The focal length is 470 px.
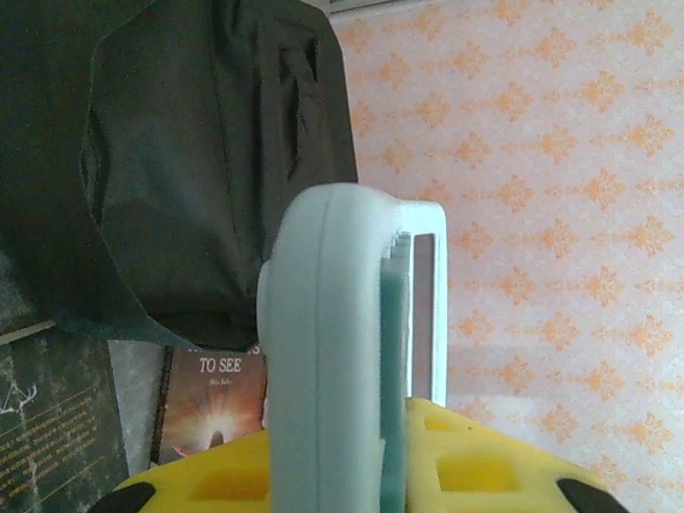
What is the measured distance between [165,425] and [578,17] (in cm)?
74.2

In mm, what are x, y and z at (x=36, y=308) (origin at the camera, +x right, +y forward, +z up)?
(-198, 307, -34)

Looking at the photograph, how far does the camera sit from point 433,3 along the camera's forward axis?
0.740 metres

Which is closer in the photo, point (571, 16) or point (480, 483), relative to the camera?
point (480, 483)

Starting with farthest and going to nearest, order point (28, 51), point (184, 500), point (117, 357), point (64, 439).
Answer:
point (117, 357) → point (64, 439) → point (28, 51) → point (184, 500)

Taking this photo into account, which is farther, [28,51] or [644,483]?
[644,483]

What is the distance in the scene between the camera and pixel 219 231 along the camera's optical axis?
1.138ft

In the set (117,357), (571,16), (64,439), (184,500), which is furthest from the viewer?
(571,16)

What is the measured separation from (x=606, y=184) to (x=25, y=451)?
724 millimetres

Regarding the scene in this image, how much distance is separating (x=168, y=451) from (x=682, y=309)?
2.214 ft

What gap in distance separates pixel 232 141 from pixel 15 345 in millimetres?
207

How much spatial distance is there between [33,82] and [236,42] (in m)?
0.173

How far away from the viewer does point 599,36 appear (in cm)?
66.0

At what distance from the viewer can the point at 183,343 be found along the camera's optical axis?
0.288 meters

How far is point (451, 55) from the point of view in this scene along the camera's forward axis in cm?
73.7

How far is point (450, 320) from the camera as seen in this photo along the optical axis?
2.518 ft

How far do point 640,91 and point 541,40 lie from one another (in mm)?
157

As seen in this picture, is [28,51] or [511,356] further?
[511,356]

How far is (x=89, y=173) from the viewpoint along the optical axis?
23.2 centimetres

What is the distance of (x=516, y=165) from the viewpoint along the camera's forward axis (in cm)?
71.3

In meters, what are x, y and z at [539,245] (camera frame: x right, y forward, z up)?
(0.299, 0.710, 0.016)

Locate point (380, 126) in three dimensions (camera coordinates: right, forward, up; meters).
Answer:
(0.065, 0.788, 0.217)

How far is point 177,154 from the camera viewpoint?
28.6 cm
